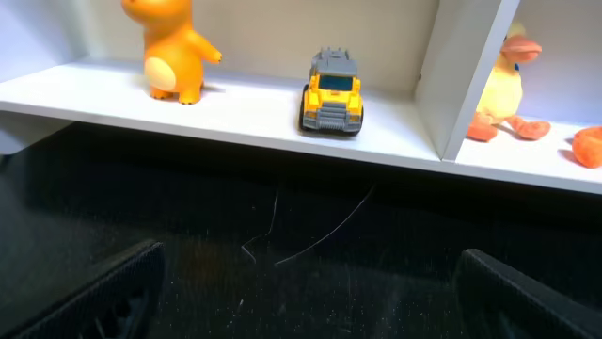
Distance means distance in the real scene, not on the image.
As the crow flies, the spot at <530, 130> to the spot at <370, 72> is 20.8 cm.
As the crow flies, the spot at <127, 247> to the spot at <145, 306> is 23.9 cm.
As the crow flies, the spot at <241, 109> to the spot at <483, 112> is 27.0 cm.
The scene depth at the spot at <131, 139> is 46.0 cm.
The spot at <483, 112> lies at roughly 33.2 cm from the camera.
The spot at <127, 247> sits 29.4 cm from the camera.
